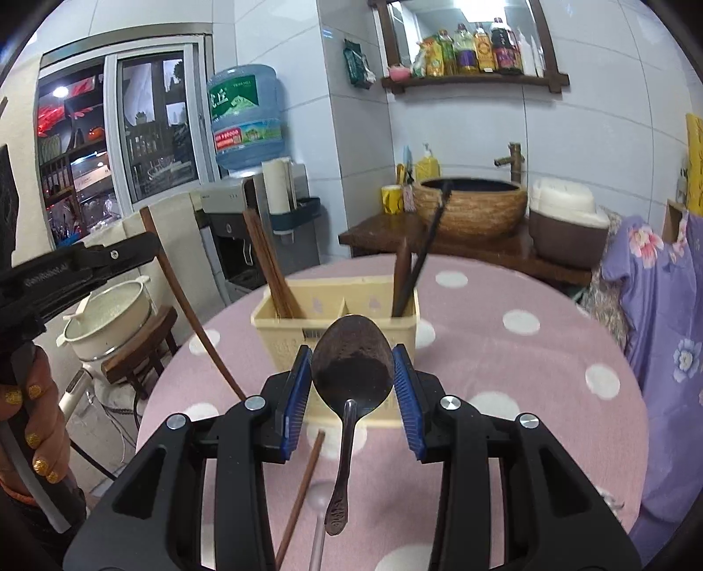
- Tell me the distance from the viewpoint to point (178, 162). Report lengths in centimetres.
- It's about 86.1cm away.
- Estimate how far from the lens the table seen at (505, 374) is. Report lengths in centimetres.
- Depth: 30.6cm.
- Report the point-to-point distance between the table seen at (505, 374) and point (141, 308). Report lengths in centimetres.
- It's about 75.8cm.
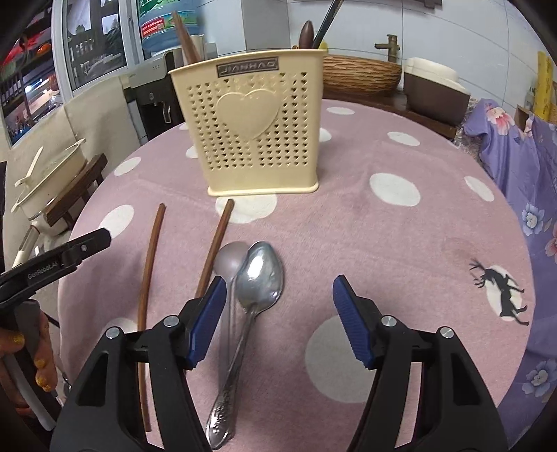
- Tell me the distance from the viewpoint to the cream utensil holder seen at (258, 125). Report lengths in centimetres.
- It's about 18.3cm away.
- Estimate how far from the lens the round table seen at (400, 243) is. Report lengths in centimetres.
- Depth: 18.1cm.
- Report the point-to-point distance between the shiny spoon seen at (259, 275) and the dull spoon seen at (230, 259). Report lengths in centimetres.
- It's about 3.8cm.
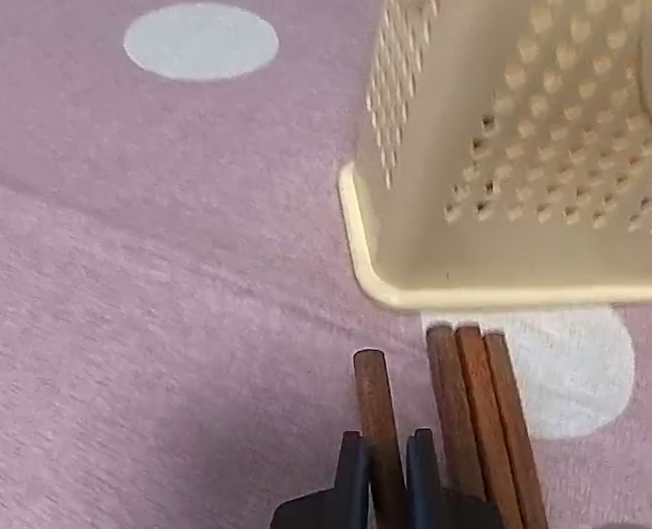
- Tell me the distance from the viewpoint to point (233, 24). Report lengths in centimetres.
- It's about 26.5cm away.
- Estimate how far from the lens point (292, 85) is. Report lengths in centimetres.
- Depth: 23.8cm.
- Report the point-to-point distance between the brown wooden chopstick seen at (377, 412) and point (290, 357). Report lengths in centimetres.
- It's about 3.3cm.
